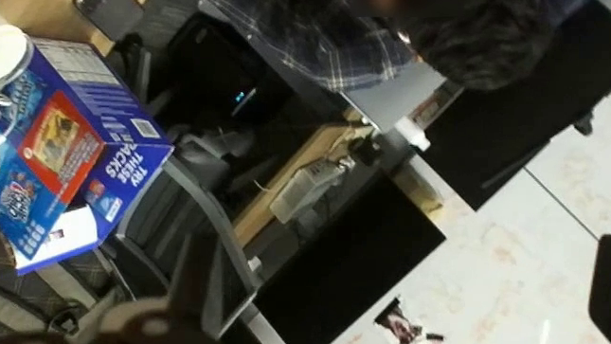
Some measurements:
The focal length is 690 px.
[request] What's the camera depth reading for the surface at x=539, y=340? Round it.
[reply] 283 centimetres
[request] At what distance from the camera does the surface at x=484, y=335 appear? Round it.
[reply] 291 centimetres
[request] Camera-wise, the surface at x=587, y=73 or the surface at x=261, y=282, which is closer?
[reply] The surface at x=587, y=73
[request] is the surface at x=601, y=85 behind the surface at x=88, y=150 depth-wise
True or false?
[reply] True
[request] Tell me how far into the scene the surface at x=541, y=272 sits, measured from the camera. Round it.
[reply] 281 centimetres
